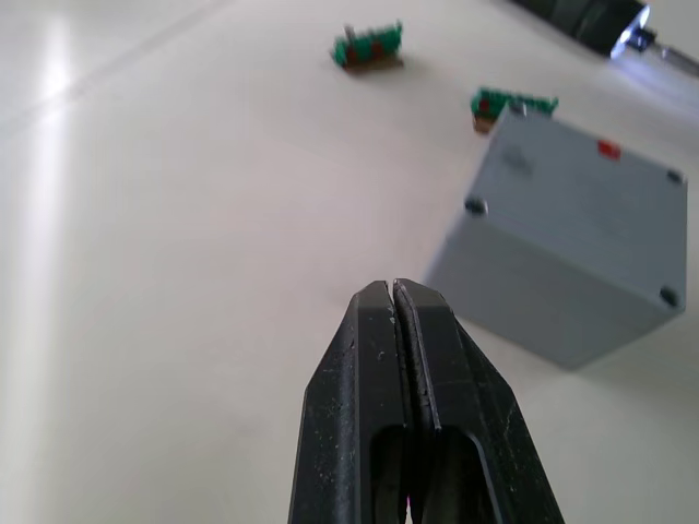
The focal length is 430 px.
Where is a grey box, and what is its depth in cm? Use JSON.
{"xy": [561, 257], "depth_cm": 14.1}
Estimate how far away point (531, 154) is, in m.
0.168
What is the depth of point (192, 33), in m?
0.272
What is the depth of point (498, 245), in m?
0.148
